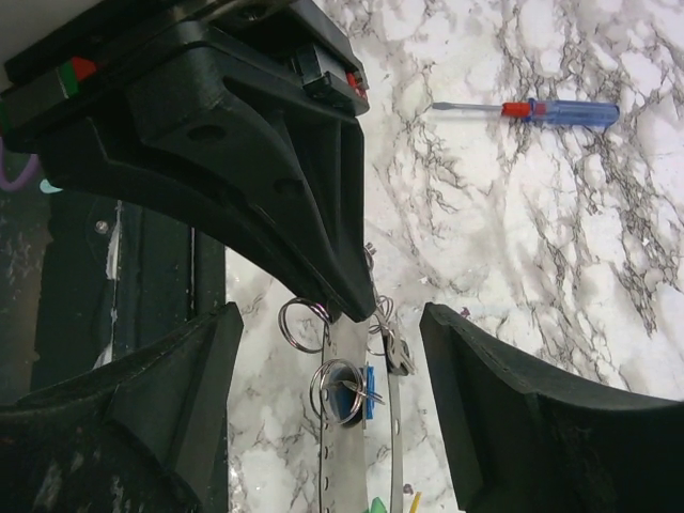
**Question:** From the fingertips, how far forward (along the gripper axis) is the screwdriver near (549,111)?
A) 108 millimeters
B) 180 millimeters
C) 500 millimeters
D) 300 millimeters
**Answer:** D

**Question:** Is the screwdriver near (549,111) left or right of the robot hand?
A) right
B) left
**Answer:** A

